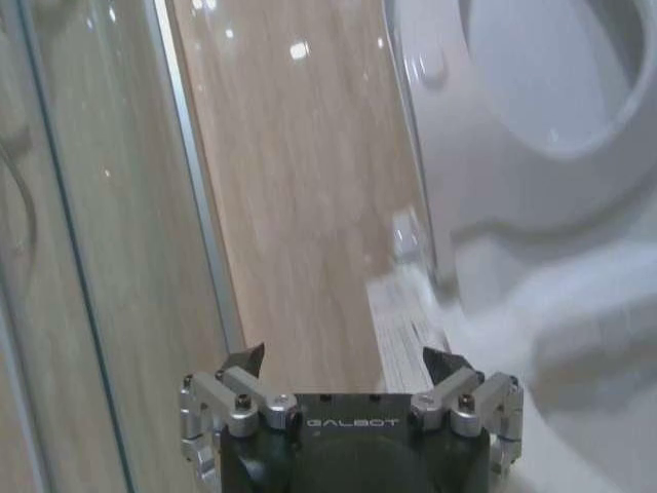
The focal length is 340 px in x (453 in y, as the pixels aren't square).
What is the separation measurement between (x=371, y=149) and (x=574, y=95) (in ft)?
1.257

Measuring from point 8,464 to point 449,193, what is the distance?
3.469ft

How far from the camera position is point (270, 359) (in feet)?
2.539

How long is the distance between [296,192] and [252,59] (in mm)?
259

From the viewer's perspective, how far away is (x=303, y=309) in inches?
29.95

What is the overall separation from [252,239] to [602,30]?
2.193 feet

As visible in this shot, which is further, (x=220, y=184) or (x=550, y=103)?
(x=220, y=184)

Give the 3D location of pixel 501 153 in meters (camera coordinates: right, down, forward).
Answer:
(0.215, -0.097, 0.419)

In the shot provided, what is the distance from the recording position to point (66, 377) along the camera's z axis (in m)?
0.766

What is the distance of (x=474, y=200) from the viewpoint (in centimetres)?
42.9

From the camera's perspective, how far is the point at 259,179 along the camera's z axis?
769mm

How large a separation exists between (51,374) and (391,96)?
3.023 feet

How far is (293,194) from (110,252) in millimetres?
432

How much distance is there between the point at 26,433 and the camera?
0.771 m

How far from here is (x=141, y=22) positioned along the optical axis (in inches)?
28.99

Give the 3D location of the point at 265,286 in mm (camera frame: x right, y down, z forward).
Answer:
(-156, 55, 770)

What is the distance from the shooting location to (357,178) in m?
0.741

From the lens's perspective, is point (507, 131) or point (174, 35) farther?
point (174, 35)

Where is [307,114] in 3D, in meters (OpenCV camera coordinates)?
(-0.057, -0.239, 0.753)

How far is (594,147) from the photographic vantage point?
1.306 ft
